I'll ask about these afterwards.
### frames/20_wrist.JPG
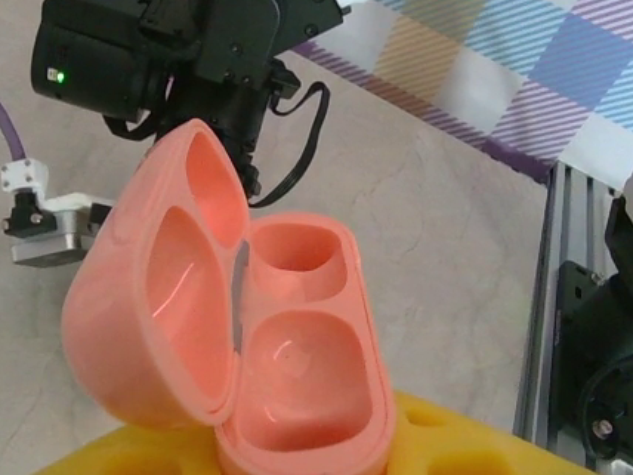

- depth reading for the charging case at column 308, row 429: 7 cm
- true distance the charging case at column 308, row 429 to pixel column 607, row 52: 72 cm
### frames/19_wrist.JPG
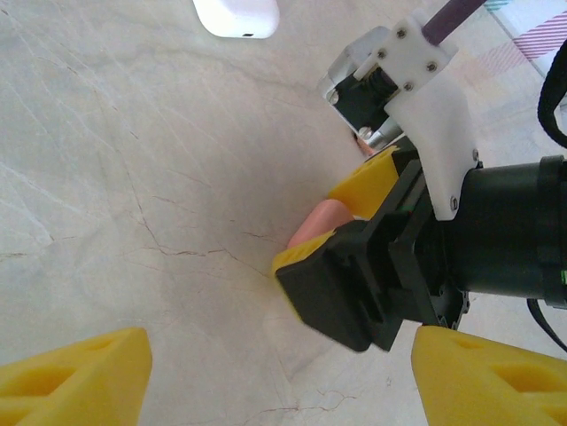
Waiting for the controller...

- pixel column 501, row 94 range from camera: 52 cm
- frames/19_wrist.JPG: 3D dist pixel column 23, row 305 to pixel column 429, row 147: 17 cm
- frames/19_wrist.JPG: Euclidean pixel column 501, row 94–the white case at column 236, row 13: 49 cm
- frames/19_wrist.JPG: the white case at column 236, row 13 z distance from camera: 21 cm
